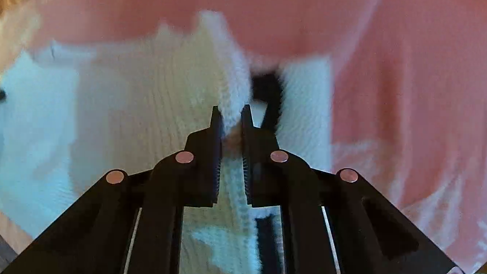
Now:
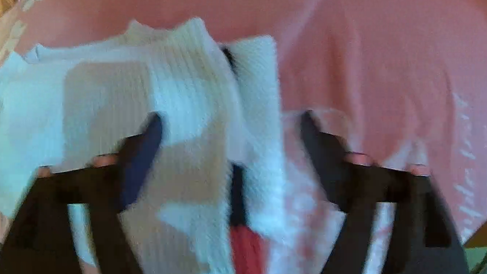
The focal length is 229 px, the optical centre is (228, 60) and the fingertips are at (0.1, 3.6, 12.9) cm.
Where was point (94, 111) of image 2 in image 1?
[113, 125]
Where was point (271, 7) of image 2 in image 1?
[318, 19]
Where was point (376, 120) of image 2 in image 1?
[421, 153]
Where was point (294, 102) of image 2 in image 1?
[343, 131]
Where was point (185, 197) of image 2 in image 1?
[217, 225]
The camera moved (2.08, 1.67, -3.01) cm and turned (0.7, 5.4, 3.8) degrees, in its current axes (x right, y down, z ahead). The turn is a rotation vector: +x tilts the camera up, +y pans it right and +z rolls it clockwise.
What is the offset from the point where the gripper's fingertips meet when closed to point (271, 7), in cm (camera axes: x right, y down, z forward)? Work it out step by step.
Match in image 1: (318, 19)
Lens distortion: too large to triangulate
Depth ≈ 27.2 cm
Right of the camera ≈ 5.2 cm
Down from the camera ≈ -6.5 cm
From the fingertips = (right, down, depth) − fingertips = (5.2, -6.5, 27.2) − (0.1, 3.6, 12.9) = (5.1, -10.1, 14.3) cm
Between the fingers? no
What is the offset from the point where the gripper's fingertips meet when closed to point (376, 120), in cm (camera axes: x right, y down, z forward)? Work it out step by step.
Match in image 1: (421, 153)
Lens distortion: too large to triangulate
Depth ≈ 18.2 cm
Right of the camera ≈ 14.3 cm
Down from the camera ≈ 5.8 cm
From the fingertips = (right, down, depth) − fingertips = (14.3, 5.8, 18.2) − (0.1, 3.6, 12.9) = (14.2, 2.2, 5.3) cm
Between the fingers? no
